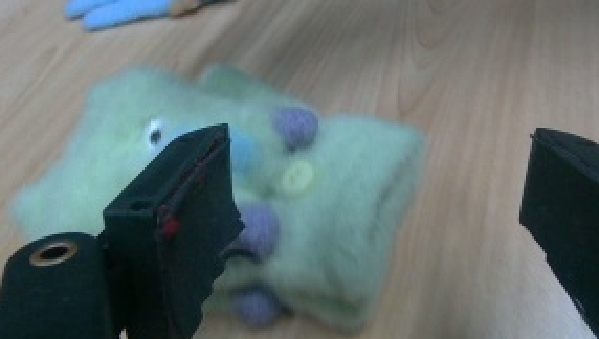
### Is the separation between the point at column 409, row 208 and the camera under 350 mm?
Yep

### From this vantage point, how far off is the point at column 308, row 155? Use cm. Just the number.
13.9

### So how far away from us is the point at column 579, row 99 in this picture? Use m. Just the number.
0.174

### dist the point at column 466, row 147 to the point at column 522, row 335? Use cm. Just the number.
7.2

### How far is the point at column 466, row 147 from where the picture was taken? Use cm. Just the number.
17.2

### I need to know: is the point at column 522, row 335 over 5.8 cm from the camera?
Yep

